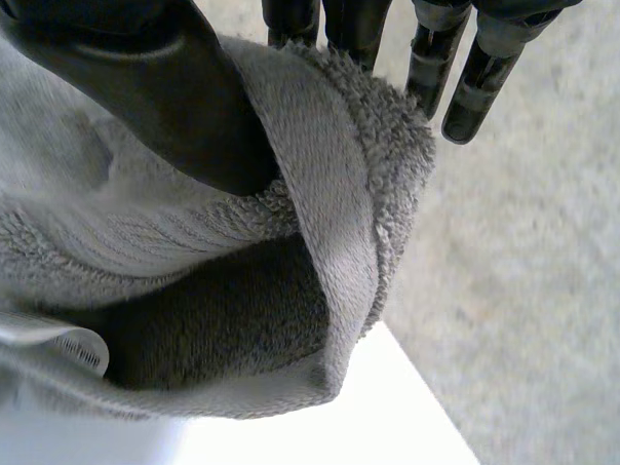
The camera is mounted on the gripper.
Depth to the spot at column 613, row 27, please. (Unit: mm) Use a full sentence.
Seen from the camera, the spot at column 613, row 27 lies at a depth of 517 mm.

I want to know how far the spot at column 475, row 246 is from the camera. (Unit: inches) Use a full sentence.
The distance from the camera to the spot at column 475, row 246 is 23.4 in.

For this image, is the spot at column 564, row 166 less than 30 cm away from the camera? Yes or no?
no

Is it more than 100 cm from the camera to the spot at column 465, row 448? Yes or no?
no

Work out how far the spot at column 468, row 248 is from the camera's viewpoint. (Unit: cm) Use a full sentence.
The range from the camera to the spot at column 468, row 248 is 59.8 cm.

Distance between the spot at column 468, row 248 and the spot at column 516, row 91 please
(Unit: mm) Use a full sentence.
In the real scene, the spot at column 468, row 248 and the spot at column 516, row 91 are separated by 229 mm, point to point.

